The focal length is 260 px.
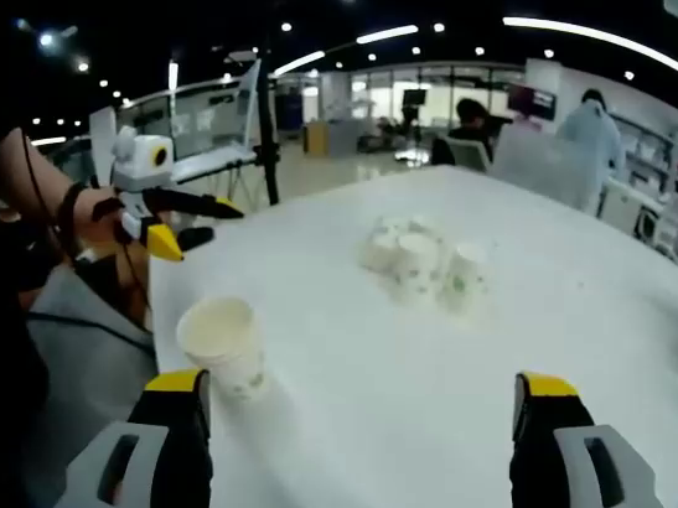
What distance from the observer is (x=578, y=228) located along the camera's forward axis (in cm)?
53.7

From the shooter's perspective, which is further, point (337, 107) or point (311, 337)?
point (337, 107)

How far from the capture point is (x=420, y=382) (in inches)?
9.31

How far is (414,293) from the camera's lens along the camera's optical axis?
0.322m

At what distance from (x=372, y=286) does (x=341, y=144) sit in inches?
200.44

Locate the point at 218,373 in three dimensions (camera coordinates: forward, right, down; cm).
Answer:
(18.3, -10.0, 9.6)

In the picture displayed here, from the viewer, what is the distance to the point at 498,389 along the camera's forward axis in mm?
210

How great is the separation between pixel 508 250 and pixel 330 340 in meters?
0.391

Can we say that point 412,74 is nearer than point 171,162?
No

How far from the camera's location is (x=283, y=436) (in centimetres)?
19.3

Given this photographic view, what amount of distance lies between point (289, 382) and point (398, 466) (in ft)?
0.453

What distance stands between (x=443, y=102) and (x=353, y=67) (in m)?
2.140

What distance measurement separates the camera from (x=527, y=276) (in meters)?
0.368

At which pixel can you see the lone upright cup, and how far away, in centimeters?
(226, 343), 18.3 centimeters

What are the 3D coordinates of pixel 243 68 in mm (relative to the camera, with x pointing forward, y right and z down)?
(4580, -2241, -4169)

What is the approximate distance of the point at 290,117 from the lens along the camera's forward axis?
5069 millimetres

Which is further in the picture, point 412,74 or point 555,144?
point 412,74

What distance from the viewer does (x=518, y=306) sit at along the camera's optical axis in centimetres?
31.2
